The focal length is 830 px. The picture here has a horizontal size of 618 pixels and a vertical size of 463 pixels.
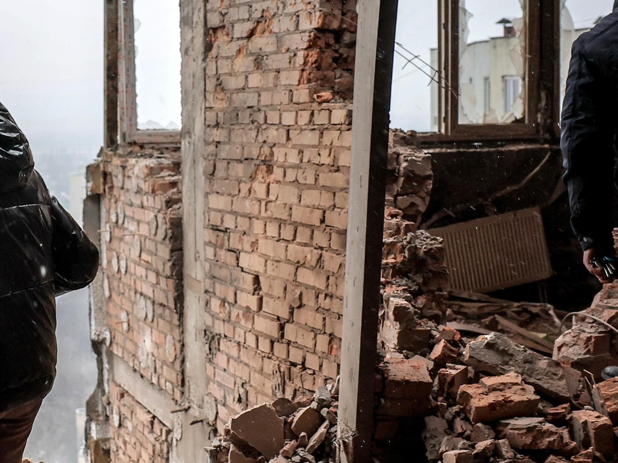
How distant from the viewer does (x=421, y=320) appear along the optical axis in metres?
4.45

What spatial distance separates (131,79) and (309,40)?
11.1 ft

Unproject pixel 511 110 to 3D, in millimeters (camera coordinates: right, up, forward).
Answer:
(1957, 1218, 8852)

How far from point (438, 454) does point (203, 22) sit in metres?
3.33

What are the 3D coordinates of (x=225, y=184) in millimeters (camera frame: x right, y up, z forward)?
(-566, 313, 5533)

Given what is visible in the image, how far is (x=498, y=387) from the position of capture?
3.50 metres

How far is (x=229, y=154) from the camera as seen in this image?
5.49m

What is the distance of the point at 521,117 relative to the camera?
8650mm

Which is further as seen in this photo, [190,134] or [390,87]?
[190,134]

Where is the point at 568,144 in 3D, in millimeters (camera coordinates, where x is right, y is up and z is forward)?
(737, 257, 2623)

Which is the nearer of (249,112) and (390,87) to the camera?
(390,87)

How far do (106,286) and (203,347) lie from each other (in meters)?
2.15

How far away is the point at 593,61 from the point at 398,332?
1.76 m

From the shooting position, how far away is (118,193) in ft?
23.4

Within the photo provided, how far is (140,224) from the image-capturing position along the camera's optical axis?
6.65 m

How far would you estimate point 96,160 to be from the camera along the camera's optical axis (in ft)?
24.8

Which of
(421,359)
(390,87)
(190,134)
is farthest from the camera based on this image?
(190,134)

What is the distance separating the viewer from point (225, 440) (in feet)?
12.8

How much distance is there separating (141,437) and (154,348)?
0.98m

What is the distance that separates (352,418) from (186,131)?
3.15m

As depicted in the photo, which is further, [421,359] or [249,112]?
[249,112]

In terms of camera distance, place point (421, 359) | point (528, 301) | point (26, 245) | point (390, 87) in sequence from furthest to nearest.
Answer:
1. point (528, 301)
2. point (421, 359)
3. point (390, 87)
4. point (26, 245)

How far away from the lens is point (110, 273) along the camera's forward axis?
24.6 ft
